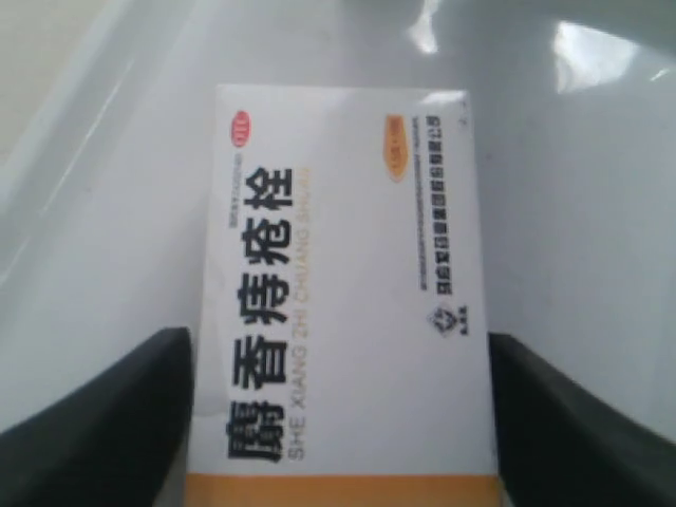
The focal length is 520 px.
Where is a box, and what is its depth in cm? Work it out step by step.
Location: (343, 393)
Edge pixels: (204, 296), (483, 296)
Size in pixels = 483 - 204 = 279 px
Real size ≈ 5.4 cm
Distance from the camera = focal length * real size / size in pixels = 520 * 5.4 / 279 = 10.1 cm
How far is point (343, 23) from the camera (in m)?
0.16
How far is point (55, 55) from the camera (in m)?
0.16
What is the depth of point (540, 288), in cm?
14.0
